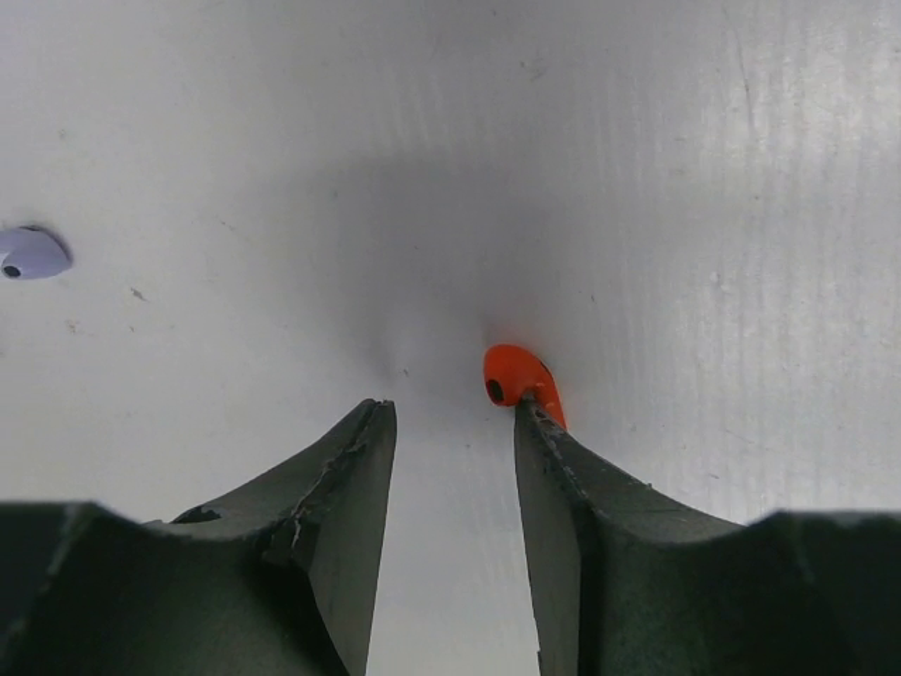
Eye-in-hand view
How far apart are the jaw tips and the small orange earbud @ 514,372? 0.021 meters
